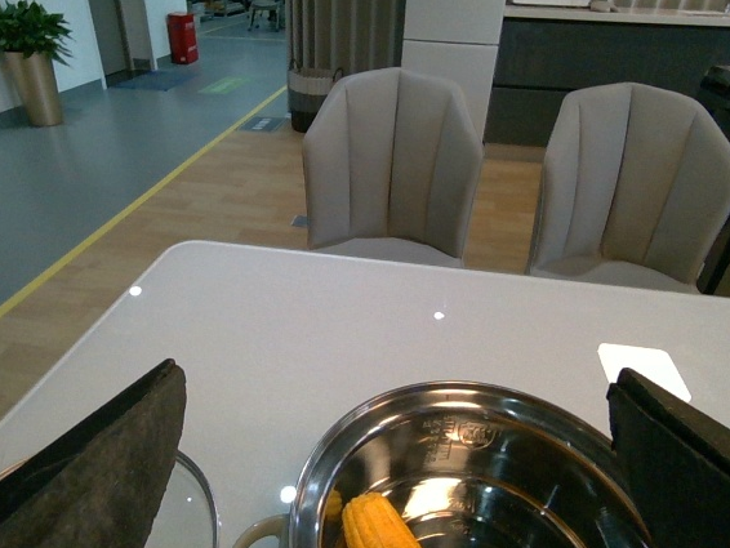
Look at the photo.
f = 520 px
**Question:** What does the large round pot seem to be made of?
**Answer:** It seems to be made of shiny metal, such as stainless steel.

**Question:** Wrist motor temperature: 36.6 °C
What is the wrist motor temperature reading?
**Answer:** The wrist motor temperature is 36.6 °C.

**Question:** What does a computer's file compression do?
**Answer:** It makes files take up less storage space by encoding their data more efficiently.

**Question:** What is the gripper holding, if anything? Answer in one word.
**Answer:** Nothing

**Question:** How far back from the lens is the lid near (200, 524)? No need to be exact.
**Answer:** about 44 centimetres

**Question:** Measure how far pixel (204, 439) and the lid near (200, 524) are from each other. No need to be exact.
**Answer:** about 10 centimetres

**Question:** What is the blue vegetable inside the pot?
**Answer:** It's yellow, not blue; it looks like corn.

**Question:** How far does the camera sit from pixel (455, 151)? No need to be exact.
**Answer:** about 135 centimetres

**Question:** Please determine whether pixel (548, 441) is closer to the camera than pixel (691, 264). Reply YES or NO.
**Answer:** YES

